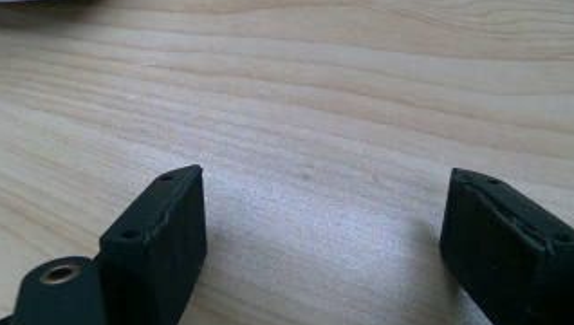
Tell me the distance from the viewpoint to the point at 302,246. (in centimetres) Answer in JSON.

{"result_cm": 10.5}

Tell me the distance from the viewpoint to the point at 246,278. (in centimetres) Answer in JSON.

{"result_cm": 10.0}

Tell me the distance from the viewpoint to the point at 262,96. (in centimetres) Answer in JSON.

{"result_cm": 13.2}

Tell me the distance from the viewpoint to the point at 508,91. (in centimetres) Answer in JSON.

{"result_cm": 13.3}

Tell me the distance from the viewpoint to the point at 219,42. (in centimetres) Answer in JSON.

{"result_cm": 14.5}

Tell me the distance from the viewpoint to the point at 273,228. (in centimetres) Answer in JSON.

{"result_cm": 10.8}

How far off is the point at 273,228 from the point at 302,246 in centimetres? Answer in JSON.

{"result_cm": 0.9}

